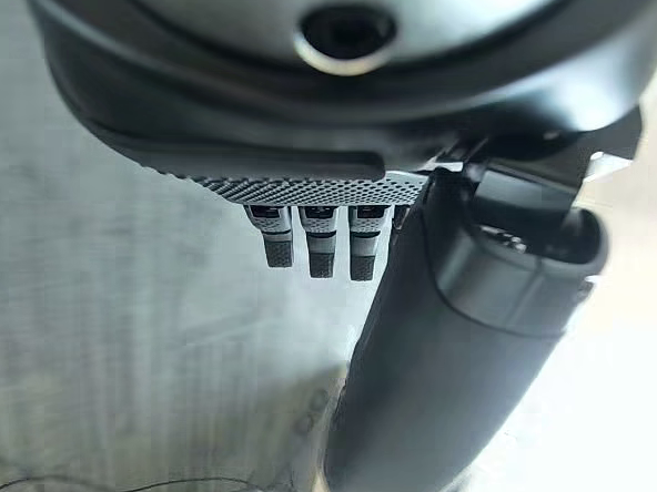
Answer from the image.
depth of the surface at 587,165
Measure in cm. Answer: 6.3 cm
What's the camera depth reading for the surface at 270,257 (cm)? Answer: 22.1 cm
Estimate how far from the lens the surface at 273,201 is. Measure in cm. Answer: 12.3 cm
